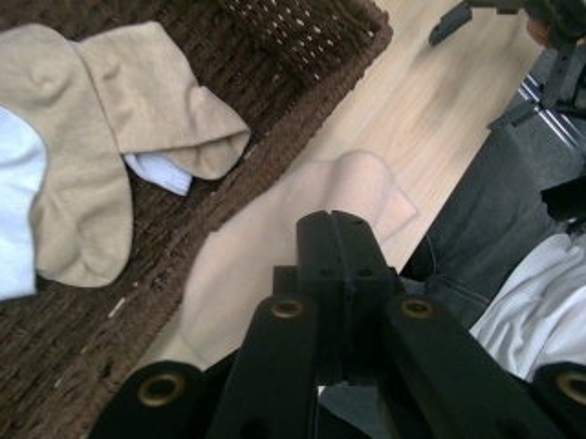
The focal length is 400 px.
(1) Does the camera see the spot at pixel column 566, row 264 from a shorter distance than the folded beige sock at column 86, row 172?
(A) No
(B) Yes
Solution: (A) No
(2) Which is nearer to the camera, would you say: the spot at pixel column 519, row 196 or the spot at pixel column 328, row 66?
(A) the spot at pixel column 519, row 196
(B) the spot at pixel column 328, row 66
Solution: (B) the spot at pixel column 328, row 66
(3) Of the two, the spot at pixel column 442, row 191 and the spot at pixel column 200, row 128, which is closest to the camera?
(A) the spot at pixel column 442, row 191
(B) the spot at pixel column 200, row 128
Solution: (B) the spot at pixel column 200, row 128
(4) Depth reading at the spot at pixel column 365, row 273?
(A) 176 mm
(B) 368 mm
(C) 40 mm
(D) 84 mm
Solution: (D) 84 mm
(5) Tell me if the spot at pixel column 24, row 284 is beyond 120 mm from the camera.
(A) No
(B) Yes
Solution: (B) Yes
(6) How far off is the spot at pixel column 328, row 66 from the folded beige sock at column 86, row 172?
(A) 177 mm
(B) 86 mm
(C) 20 mm
(D) 42 mm
Solution: (A) 177 mm
